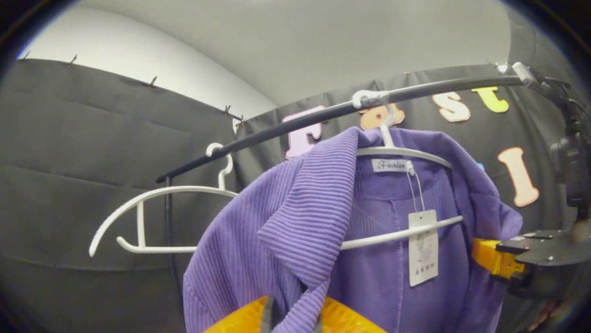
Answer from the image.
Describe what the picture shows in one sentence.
A purple ribbed garment with a white tag hangs on a white hanger beside an empty hanger on a dark rail, with yellow gripper parts in view and dark panels with colorful letters behind.
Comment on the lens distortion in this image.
Strong wide-angle distortion, with dark rounded corners.
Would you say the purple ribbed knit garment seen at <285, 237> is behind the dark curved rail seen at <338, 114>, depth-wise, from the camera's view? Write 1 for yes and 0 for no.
0
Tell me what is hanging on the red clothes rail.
The rail is black, not red; a purple garment and an empty white hanger are on it.
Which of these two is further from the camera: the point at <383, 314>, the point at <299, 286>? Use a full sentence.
Of the point at <383, 314> and the point at <299, 286>, the one farther from the camera is the point at <383, 314>.
